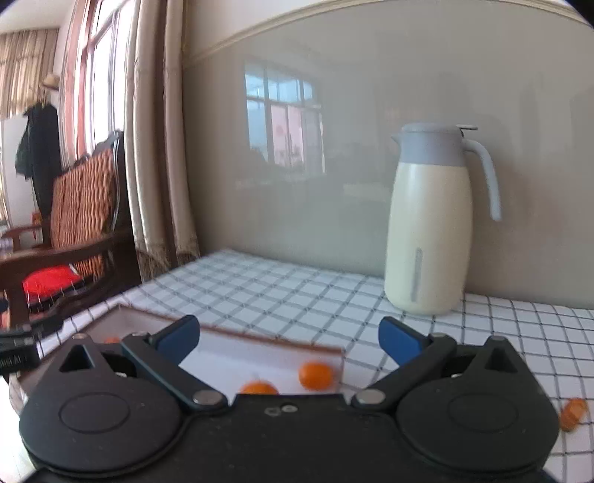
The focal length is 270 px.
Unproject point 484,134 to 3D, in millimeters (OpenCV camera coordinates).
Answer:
(310, -189, 332)

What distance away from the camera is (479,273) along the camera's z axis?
1.311 feet

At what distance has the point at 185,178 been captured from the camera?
67.2 centimetres

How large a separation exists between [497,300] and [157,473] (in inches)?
20.11

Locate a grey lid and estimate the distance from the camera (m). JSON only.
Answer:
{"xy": [431, 128], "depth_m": 0.298}

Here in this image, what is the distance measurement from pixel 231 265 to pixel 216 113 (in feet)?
1.255

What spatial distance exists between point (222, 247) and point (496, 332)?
652 millimetres

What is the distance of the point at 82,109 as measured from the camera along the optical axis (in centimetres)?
135.6

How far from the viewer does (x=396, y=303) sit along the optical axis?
39.0cm

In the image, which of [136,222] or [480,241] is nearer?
[480,241]

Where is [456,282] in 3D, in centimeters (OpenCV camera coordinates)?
(24.0, 4.3, 34.7)

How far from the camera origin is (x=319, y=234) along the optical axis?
560 millimetres

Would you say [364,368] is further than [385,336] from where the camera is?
Yes

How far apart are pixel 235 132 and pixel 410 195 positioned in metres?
0.445

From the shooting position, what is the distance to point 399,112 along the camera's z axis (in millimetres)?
401

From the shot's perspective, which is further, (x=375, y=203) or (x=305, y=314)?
(x=375, y=203)

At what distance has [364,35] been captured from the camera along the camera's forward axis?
14.93 inches

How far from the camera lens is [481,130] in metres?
0.333
